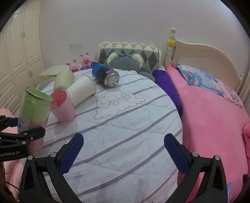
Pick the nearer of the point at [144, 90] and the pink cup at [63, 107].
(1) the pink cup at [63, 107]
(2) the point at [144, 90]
1
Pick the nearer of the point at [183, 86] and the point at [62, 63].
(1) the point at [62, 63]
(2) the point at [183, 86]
2
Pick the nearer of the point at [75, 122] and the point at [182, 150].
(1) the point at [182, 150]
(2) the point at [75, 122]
1
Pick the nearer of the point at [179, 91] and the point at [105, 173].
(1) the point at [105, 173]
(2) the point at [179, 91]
1
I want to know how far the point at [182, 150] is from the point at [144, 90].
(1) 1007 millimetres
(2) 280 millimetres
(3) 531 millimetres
2
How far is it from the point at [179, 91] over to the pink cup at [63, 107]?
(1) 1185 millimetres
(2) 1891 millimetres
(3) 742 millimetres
3
